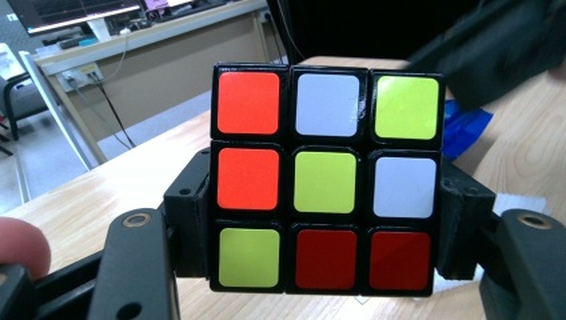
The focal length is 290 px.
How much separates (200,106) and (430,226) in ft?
7.477

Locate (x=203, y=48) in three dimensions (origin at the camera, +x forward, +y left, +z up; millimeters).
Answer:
(1632, 446, 629)

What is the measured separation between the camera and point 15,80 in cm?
271.9

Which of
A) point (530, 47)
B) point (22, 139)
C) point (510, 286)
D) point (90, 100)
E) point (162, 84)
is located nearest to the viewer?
point (510, 286)

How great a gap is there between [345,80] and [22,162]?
3014 millimetres

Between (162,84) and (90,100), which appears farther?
(162,84)

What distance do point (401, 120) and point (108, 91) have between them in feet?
5.191

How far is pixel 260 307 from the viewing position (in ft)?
0.662

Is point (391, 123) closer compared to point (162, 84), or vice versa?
point (391, 123)

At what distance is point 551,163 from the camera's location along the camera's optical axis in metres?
0.259

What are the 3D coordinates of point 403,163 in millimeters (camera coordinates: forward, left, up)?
(77, -32, -1)

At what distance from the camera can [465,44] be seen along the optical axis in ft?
0.535

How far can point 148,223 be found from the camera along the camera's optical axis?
0.227 ft

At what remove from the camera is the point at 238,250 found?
78 mm

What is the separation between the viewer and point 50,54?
4.193ft

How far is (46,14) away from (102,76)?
0.524 meters

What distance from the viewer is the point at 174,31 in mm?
1489
